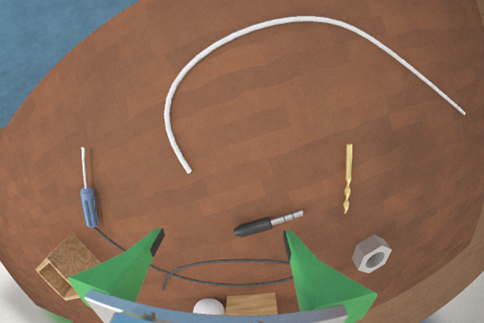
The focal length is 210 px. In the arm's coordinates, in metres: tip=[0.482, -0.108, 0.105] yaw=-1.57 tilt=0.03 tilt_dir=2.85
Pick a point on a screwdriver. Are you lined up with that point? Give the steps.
Screwdriver: pixel (88, 198)
Spot straight below the gripper: (230, 185)
Error right in the picture ≈ -0.146 m
Error up in the picture ≈ -0.015 m
Picture right, in the arm's axes = (cos(yaw), sin(yaw)) = (cos(-1.57), sin(-1.57)) = (0.001, -1.000)
Picture up, in the arm's axes = (-sin(yaw), cos(yaw)) = (1.000, 0.001)
Move = error right * picture right + error up * picture up = -0.146 * (0.001, -1.000) + (-0.015) * (1.000, 0.001) = (-0.015, 0.146) m
New position = tip + move = (0.482, -0.108) + (-0.015, 0.146) = (0.467, 0.038) m
Distance to move = sqrt((-0.015)^2 + 0.146^2) = 0.147 m
Lined up (within 0.02 m)? 0.147 >= 0.02, so no
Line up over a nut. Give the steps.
Nut: pixel (367, 251)
Spot straight below the gripper: (230, 185)
Error right in the picture ≈ 0.141 m
Error up in the picture ≈ -0.075 m
Picture right, in the arm's axes = (cos(yaw), sin(yaw)) = (cos(-1.57), sin(-1.57)) = (0.001, -1.000)
Picture up, in the arm's axes = (-sin(yaw), cos(yaw)) = (1.000, 0.001)
Move = error right * picture right + error up * picture up = 0.141 * (0.001, -1.000) + (-0.075) * (1.000, 0.001) = (-0.075, -0.141) m
New position = tip + move = (0.482, -0.108) + (-0.075, -0.141) = (0.407, -0.249) m
Distance to move = sqrt((-0.075)^2 + (-0.141)^2) = 0.160 m
Lined up to begin with (within 0.02 m)? 0.160 >= 0.02, so no
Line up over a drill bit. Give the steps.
Drill bit: pixel (348, 175)
Spot straight below the gripper: (230, 185)
Error right in the picture ≈ 0.101 m
Error up in the picture ≈ 0.010 m
Picture right, in the arm's axes = (cos(yaw), sin(yaw)) = (cos(-1.57), sin(-1.57)) = (0.001, -1.000)
Picture up, in the arm's axes = (-sin(yaw), cos(yaw)) = (1.000, 0.001)
Move = error right * picture right + error up * picture up = 0.101 * (0.001, -1.000) + 0.010 * (1.000, 0.001) = (0.010, -0.101) m
New position = tip + move = (0.482, -0.108) + (0.010, -0.101) = (0.492, -0.209) m
Distance to move = sqrt(0.010^2 + (-0.101)^2) = 0.101 m
Lined up to begin with (within 0.02 m)? 0.101 >= 0.02, so no
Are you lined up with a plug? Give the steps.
Plug: pixel (264, 224)
Spot straight below the gripper: (230, 185)
Error right in the picture ≈ 0.029 m
Error up in the picture ≈ -0.032 m
Picture right, in the arm's axes = (cos(yaw), sin(yaw)) = (cos(-1.57), sin(-1.57)) = (0.001, -1.000)
Picture up, in the arm's axes = (-sin(yaw), cos(yaw)) = (1.000, 0.001)
Move = error right * picture right + error up * picture up = 0.029 * (0.001, -1.000) + (-0.032) * (1.000, 0.001) = (-0.032, -0.029) m
New position = tip + move = (0.482, -0.108) + (-0.032, -0.029) = (0.450, -0.137) m
Distance to move = sqrt((-0.032)^2 + (-0.029)^2) = 0.043 m
Lined up (within 0.02 m)? 0.043 >= 0.02, so no
